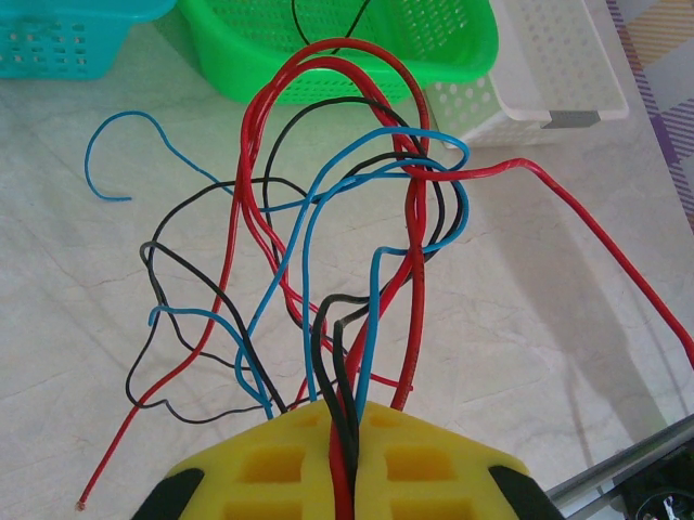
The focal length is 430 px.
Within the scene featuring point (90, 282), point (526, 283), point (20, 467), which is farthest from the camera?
point (526, 283)

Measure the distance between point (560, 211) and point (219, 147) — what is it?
15.20 inches

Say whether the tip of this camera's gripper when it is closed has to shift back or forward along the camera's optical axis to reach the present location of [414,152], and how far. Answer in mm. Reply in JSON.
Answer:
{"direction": "forward", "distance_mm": 50}

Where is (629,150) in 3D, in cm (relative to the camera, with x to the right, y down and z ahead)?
(41.3, -16.0, 60.3)

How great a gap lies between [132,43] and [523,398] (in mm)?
441

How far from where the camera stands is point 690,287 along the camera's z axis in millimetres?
576

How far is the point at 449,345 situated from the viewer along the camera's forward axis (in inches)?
14.58

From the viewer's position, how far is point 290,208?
0.335 m

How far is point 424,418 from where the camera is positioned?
1.115 feet

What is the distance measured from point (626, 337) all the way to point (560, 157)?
0.226 metres

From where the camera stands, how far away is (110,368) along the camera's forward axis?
25.4cm

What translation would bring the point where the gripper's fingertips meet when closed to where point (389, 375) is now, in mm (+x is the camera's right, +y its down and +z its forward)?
(38, 55, 244)

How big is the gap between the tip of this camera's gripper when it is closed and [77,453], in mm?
220

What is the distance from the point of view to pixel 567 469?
391 mm

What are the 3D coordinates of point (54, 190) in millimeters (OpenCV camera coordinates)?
(-181, -45, 267)

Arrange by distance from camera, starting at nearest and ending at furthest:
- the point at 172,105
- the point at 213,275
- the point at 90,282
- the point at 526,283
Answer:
the point at 90,282 → the point at 213,275 → the point at 172,105 → the point at 526,283

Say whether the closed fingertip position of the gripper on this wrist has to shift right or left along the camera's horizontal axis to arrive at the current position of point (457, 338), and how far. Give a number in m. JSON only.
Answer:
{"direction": "right", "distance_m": 0.102}

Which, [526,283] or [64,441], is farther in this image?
[526,283]

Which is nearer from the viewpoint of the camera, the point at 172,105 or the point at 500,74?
the point at 172,105

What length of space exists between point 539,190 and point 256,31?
34.3 centimetres

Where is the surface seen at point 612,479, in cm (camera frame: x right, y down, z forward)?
(26.7, 21.4, 41.4)

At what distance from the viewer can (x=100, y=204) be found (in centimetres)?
27.6

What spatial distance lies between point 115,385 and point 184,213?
4.72 inches

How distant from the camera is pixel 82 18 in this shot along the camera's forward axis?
20.6 centimetres

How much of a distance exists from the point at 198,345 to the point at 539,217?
0.383 m

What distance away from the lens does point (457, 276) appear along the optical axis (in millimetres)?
395
